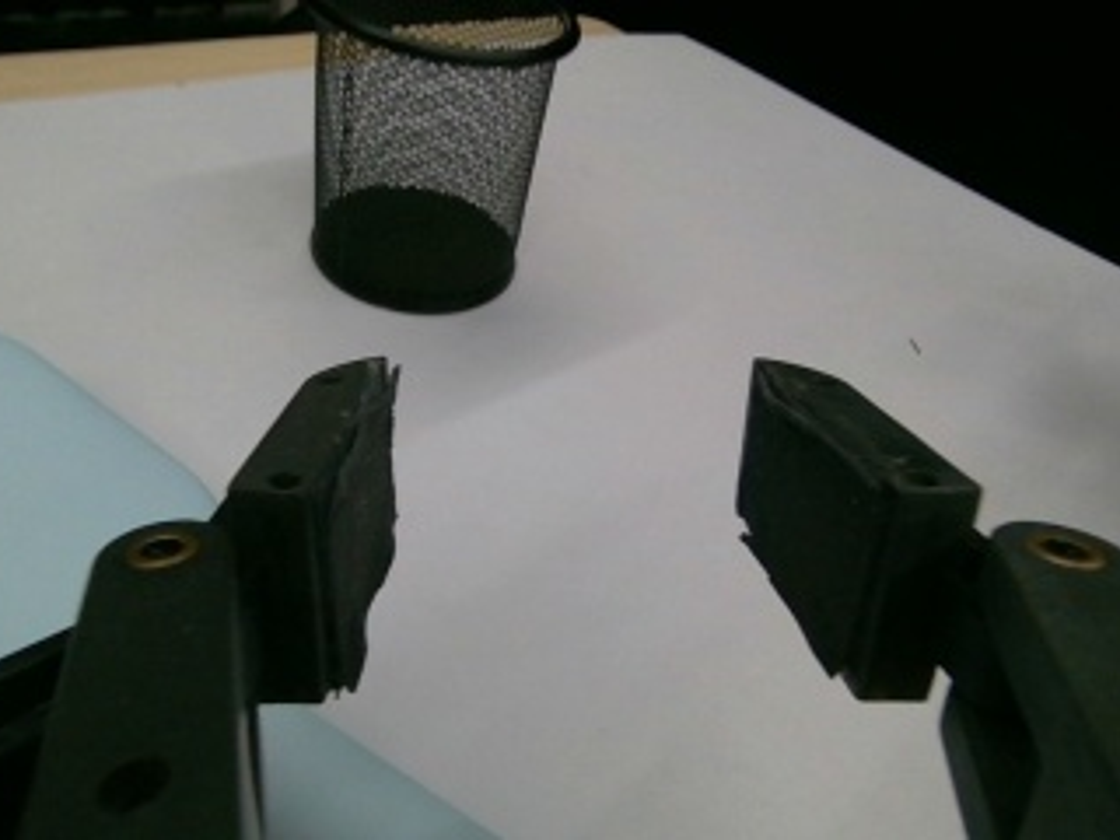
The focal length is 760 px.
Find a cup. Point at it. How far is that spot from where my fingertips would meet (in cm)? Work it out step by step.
Where the fingertips would meet: at (588, 433), depth ≈ 11.2 cm
Cup: at (432, 64), depth ≈ 21.9 cm
Ahead = object depth − fingertip depth = 21.9 − 11.2 = 10.7 cm
Right of the fingertips ≈ -3.6 cm
Down from the fingertips ≈ -10.5 cm
Straight-line distance = √(ahead² + right² + down²) = √(10.7² + (-3.6)² + (-10.5)²) = 15.4 cm
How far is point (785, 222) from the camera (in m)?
0.399
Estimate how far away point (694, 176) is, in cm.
41.6
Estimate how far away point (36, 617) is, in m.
0.142
